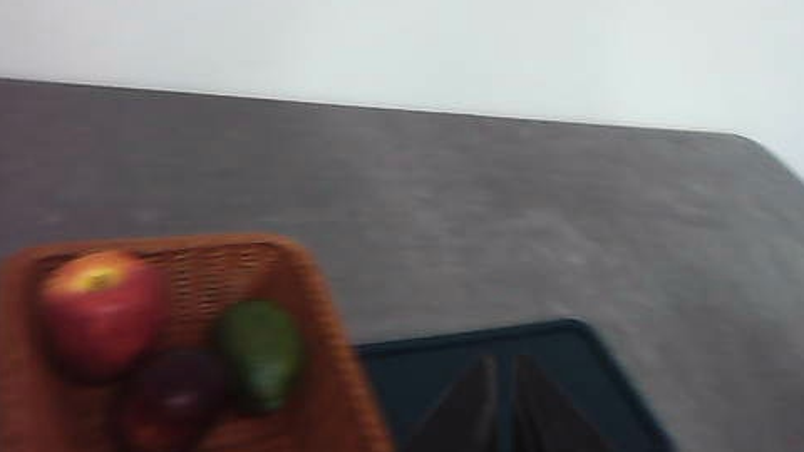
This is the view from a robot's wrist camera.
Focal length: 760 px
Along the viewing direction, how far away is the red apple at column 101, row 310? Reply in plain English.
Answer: 44.4 centimetres or so.
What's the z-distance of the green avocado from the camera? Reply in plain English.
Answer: That's 48.1 centimetres.
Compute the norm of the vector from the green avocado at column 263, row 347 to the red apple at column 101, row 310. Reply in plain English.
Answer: Just about 9.5 centimetres.
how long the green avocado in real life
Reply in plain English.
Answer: 7.3 centimetres end to end.
